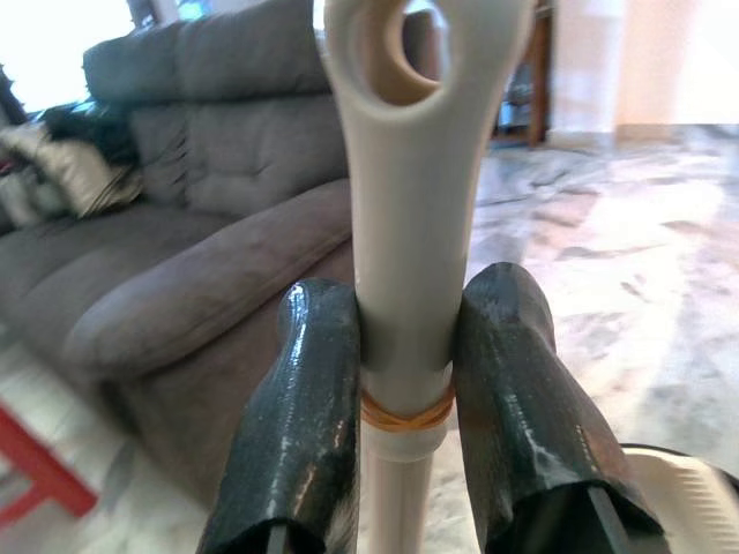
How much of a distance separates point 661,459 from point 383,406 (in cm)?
42.7

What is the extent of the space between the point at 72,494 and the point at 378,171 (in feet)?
4.063

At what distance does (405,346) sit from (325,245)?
79.1 cm

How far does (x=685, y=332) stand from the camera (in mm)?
1184

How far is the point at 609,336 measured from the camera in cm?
122.4

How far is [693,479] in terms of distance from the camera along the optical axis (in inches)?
15.75

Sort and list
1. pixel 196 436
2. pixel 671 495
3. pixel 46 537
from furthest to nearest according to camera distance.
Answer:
pixel 46 537, pixel 196 436, pixel 671 495

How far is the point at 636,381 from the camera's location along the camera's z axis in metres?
1.078

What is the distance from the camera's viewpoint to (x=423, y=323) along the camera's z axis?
8.6 cm

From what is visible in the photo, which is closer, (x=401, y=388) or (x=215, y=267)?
(x=401, y=388)

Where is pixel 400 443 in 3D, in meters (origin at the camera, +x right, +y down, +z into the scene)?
(0.006, 0.037, 0.104)

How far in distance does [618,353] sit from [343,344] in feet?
4.143

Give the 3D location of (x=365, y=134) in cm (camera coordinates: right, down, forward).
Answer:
(-0.1, -2.0, 6.7)

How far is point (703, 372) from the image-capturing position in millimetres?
1067

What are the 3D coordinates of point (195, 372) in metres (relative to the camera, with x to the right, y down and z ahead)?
(-0.288, 0.157, 0.765)

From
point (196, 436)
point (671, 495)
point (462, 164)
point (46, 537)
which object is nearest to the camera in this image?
point (462, 164)

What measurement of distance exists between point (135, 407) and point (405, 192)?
0.892m

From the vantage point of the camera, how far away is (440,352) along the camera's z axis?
9.2 cm

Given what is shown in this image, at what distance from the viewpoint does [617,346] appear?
3.890 feet

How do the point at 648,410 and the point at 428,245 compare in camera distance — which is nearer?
the point at 428,245

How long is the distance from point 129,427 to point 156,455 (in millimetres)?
72

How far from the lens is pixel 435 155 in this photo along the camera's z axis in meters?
0.067
